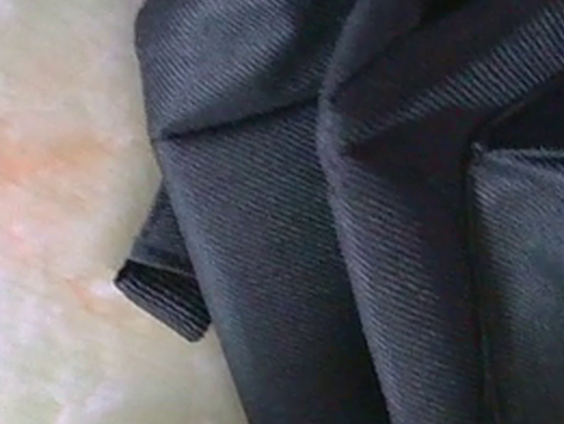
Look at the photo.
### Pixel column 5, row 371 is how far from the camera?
Pixel column 5, row 371 sits about 189 millimetres away.

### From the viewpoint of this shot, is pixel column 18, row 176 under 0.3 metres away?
yes

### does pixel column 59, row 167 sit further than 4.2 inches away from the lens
yes

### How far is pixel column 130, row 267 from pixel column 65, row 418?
About 38 millimetres, straight-line.

